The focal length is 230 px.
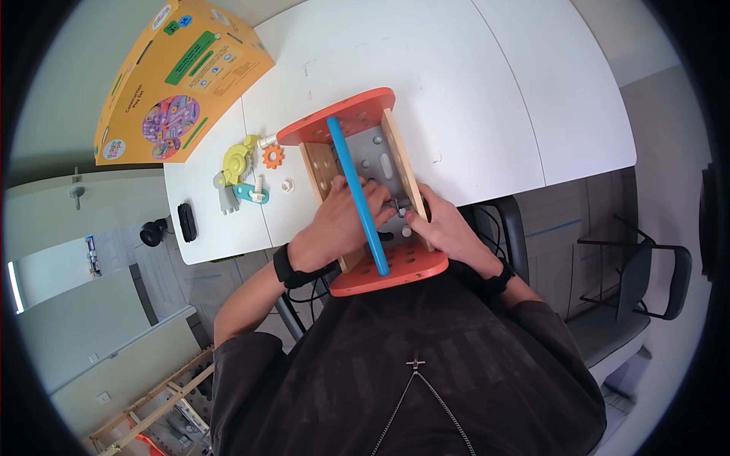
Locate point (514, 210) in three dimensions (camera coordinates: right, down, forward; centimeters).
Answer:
(29.6, -2.3, 38.4)

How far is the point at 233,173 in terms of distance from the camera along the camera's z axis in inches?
18.14

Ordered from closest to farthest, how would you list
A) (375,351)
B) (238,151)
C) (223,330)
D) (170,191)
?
(375,351) < (223,330) < (238,151) < (170,191)

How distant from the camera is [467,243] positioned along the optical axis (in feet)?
1.051

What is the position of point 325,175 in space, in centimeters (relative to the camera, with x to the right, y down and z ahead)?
(-6.1, -7.8, 38.3)

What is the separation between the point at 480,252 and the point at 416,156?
0.206 metres

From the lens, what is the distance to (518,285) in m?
0.308

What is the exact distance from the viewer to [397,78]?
38.8cm

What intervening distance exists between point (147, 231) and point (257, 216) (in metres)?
1.962

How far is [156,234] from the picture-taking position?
1.474 m

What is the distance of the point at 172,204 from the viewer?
1.906 ft

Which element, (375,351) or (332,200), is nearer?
(375,351)

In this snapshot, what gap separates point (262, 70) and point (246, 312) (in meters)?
0.512

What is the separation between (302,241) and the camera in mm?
312

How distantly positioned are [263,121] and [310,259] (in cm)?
35.9

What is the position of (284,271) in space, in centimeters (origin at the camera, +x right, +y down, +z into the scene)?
(-10.2, 6.4, 29.2)

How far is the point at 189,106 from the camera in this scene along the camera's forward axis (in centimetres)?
36.7

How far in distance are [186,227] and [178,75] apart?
17.54 inches

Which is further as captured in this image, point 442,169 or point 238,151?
point 238,151

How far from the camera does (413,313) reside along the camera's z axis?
338 millimetres

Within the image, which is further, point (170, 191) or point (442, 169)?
point (170, 191)

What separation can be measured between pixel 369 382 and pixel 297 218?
35.7cm

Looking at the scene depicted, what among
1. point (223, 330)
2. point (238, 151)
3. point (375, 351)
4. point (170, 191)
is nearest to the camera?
point (375, 351)
